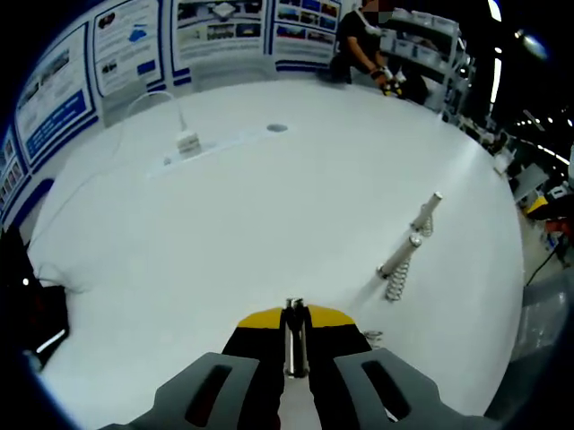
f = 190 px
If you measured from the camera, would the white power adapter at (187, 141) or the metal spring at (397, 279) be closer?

The metal spring

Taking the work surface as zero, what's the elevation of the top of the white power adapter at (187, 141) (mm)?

42 millimetres

